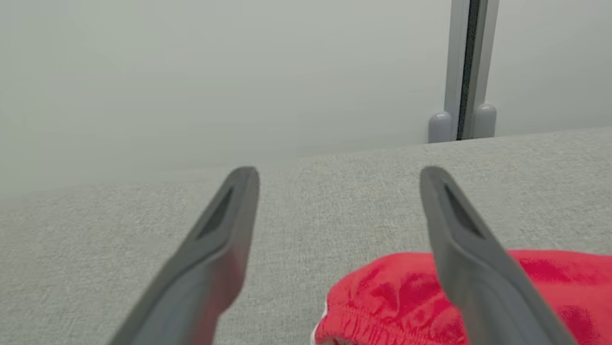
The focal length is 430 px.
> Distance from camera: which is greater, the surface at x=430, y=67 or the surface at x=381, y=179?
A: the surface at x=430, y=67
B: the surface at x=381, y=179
A
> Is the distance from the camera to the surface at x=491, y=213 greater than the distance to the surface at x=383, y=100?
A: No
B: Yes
A
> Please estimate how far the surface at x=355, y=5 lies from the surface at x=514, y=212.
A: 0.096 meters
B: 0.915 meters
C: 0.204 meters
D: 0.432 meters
D
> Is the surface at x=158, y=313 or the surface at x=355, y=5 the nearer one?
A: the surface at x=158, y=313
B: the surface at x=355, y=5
A
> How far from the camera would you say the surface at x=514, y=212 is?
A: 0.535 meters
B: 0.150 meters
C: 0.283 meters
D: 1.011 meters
C
